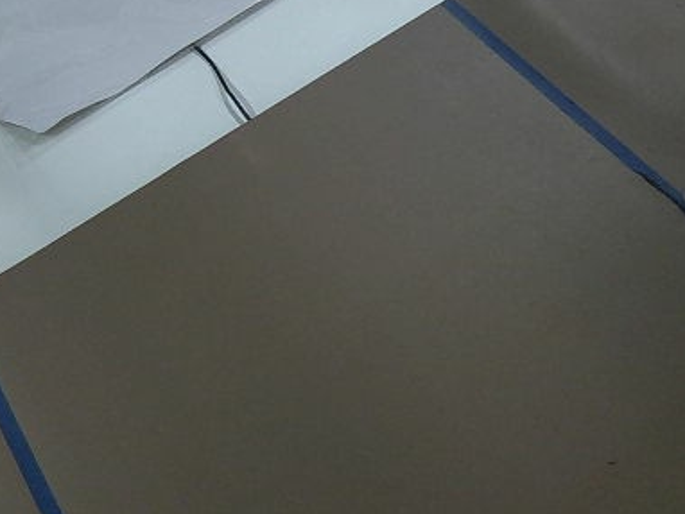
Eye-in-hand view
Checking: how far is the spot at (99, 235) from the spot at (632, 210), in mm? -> around 341 mm
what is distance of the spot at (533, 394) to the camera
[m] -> around 0.465 m
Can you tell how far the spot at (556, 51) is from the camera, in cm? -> around 57.7 cm
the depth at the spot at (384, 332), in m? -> around 0.495 m
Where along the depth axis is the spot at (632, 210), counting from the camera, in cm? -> around 51.1 cm
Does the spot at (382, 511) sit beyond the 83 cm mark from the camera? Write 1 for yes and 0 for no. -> 0
